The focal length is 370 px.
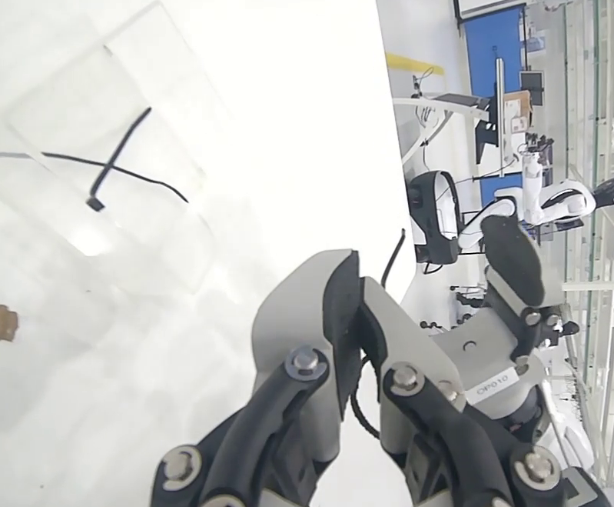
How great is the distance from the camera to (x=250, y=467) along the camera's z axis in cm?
6.6

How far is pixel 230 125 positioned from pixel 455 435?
25.1 cm

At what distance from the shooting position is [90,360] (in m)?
0.176

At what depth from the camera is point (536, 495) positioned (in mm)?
56

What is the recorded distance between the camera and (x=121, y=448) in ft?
0.602

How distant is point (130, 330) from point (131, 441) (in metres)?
0.056

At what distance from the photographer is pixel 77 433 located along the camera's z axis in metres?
0.167

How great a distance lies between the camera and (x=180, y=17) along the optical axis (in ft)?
0.779

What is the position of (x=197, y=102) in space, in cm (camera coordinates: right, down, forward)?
(-6.7, -9.4, 24.5)

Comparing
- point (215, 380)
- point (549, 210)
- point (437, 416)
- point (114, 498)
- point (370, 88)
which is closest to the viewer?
point (437, 416)

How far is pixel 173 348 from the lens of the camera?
8.44 inches

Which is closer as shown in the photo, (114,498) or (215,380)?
(114,498)

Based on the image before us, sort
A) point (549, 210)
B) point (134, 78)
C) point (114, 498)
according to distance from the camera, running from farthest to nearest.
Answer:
point (549, 210) → point (134, 78) → point (114, 498)

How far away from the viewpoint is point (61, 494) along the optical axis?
0.158 metres

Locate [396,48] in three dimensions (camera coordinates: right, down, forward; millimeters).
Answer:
(638, -1479, 2655)

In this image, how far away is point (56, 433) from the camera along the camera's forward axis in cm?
16.1

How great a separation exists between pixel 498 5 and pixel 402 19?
2911mm

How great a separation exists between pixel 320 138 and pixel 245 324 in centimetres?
21.1

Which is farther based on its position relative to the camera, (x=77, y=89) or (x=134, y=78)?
(x=134, y=78)

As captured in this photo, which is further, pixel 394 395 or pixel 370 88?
pixel 370 88

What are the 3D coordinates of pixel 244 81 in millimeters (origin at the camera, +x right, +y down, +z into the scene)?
(-45, -127, 286)

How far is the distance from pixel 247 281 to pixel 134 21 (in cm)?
16.3

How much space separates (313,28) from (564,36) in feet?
19.848
